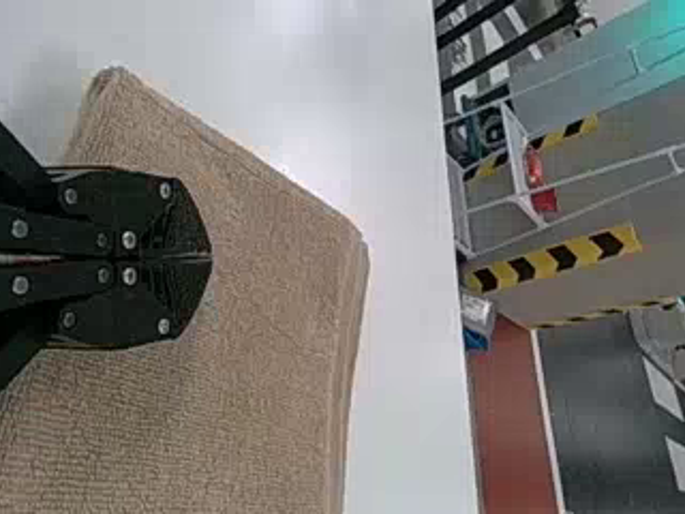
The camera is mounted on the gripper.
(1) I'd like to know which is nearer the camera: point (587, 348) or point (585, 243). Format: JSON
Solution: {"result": "point (585, 243)"}
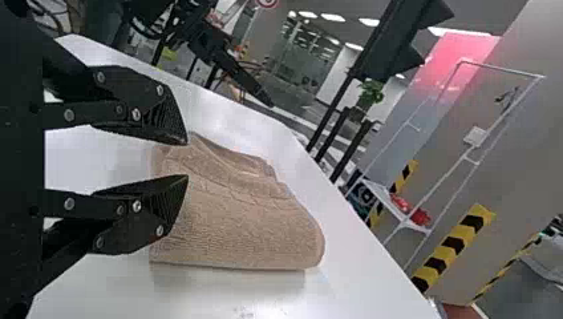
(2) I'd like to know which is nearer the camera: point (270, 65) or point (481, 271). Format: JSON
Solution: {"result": "point (481, 271)"}
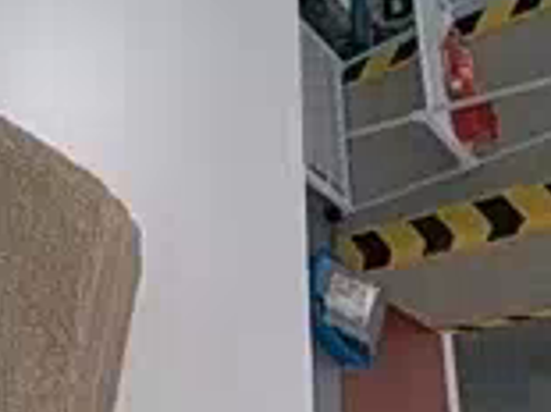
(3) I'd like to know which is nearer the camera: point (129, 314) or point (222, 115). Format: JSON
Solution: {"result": "point (129, 314)"}
